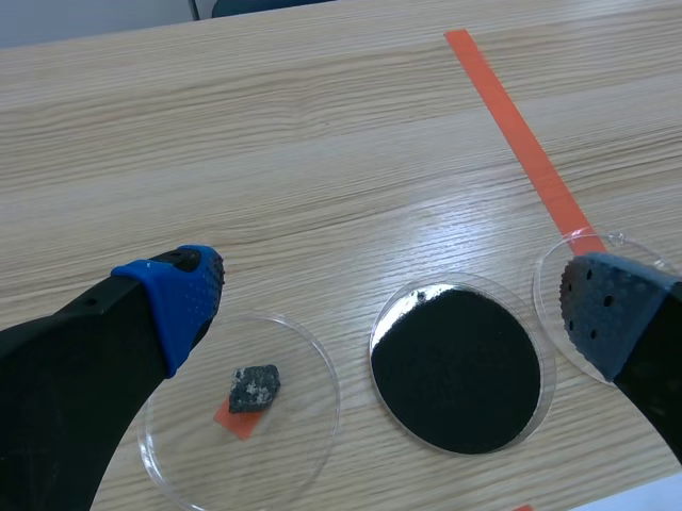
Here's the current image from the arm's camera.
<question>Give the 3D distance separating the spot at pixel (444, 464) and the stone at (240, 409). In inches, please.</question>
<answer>3.8</answer>
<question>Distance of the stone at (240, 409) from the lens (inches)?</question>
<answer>7.3</answer>
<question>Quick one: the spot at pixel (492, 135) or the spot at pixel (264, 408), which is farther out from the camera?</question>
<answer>spot at pixel (492, 135)</answer>
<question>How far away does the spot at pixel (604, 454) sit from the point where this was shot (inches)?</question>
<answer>7.6</answer>
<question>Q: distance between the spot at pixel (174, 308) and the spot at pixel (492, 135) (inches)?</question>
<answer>10.2</answer>
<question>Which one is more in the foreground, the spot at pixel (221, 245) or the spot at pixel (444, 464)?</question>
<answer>spot at pixel (444, 464)</answer>
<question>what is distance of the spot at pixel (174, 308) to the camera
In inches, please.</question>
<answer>3.7</answer>
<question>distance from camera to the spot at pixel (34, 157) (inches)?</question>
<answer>10.7</answer>
